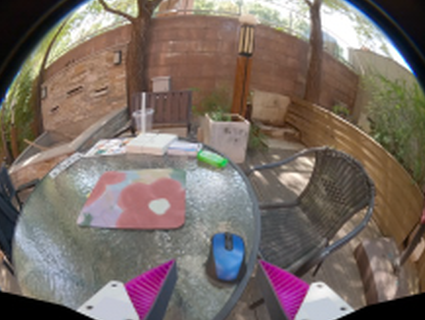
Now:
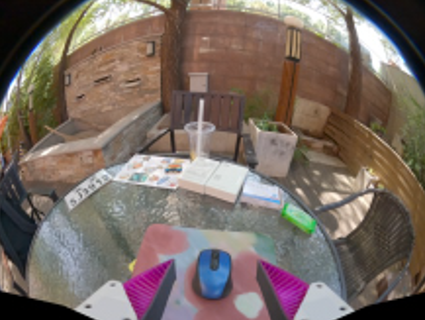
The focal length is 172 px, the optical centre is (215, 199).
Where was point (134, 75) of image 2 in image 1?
[102, 84]
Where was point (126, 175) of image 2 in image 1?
[92, 152]
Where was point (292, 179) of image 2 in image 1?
[250, 164]
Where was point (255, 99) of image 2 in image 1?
[215, 96]
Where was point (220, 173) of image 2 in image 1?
[155, 139]
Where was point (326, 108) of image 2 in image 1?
[285, 98]
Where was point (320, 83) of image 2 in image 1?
[279, 75]
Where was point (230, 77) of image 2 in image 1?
[190, 78]
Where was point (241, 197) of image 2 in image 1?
[168, 150]
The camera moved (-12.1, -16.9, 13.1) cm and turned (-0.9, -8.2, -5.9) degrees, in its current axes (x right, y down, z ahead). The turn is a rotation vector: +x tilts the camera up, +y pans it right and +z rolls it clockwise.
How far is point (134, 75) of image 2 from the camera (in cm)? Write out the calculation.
Same point in image 1: (102, 84)
Lens distortion: too large to triangulate
Depth ~ 218.3 cm
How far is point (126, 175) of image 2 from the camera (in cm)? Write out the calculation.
Same point in image 1: (92, 152)
Lens distortion: too large to triangulate
Depth ~ 45.8 cm
